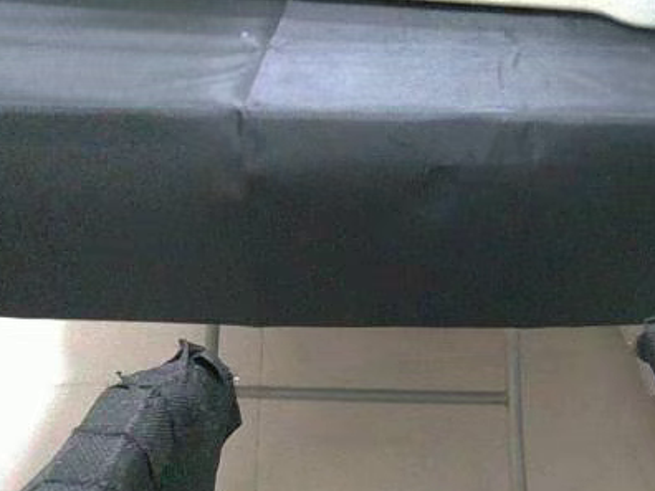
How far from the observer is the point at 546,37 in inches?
13.57

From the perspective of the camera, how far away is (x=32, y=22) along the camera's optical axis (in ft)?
1.21

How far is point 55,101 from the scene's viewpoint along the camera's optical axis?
0.30m

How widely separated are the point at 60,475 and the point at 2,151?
0.27m

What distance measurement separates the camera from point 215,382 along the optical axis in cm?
9.9

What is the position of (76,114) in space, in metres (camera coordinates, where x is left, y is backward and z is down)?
(0.103, -0.298, -0.054)

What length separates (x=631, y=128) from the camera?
276mm

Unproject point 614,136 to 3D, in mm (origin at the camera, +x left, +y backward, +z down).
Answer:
(-121, -276, -46)

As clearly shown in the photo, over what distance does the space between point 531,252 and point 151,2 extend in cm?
25.1

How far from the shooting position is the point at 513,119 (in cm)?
27.7

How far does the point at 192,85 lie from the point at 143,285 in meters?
0.10

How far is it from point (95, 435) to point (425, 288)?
246 mm

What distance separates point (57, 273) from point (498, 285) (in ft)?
0.69

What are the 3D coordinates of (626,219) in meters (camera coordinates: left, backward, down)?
(-0.132, -0.287, -0.012)

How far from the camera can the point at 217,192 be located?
304mm

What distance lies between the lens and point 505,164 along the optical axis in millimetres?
283

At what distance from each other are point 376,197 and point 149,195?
0.10m

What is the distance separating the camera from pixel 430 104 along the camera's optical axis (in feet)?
0.93
